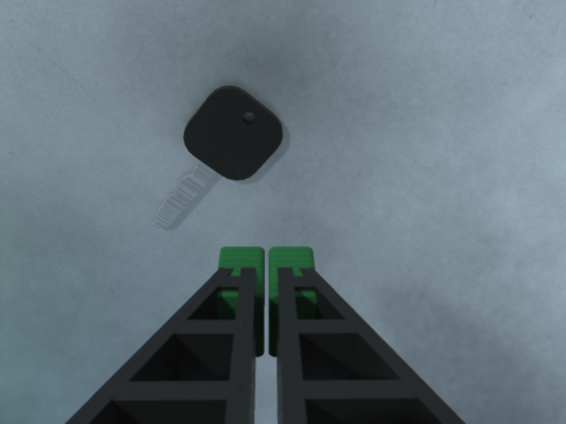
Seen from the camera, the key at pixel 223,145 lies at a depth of 157mm.
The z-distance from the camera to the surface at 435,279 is 194mm.
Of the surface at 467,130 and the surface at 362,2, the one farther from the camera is the surface at 467,130.
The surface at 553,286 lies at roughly 198mm from the camera.
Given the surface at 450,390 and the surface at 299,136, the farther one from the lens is the surface at 450,390.
